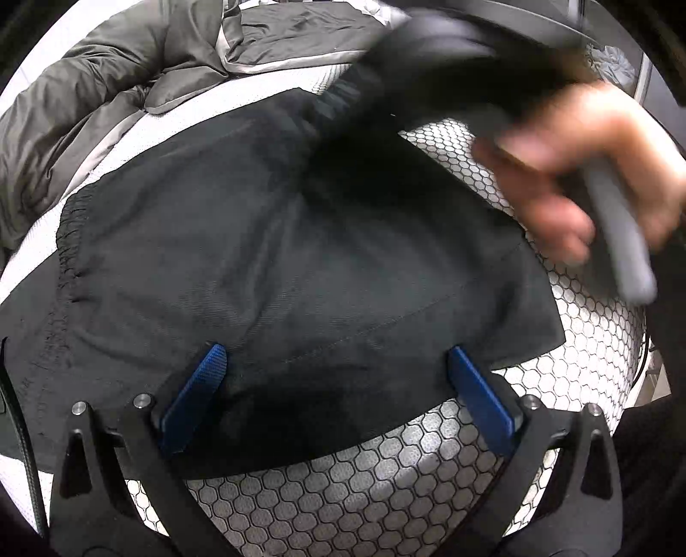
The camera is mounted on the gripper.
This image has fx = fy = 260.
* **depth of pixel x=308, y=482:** 82mm
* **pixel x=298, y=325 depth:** 114mm
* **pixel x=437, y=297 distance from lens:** 119mm
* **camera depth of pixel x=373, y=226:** 137mm
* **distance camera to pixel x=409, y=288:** 121mm
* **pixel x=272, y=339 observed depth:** 112mm
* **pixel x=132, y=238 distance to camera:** 140mm
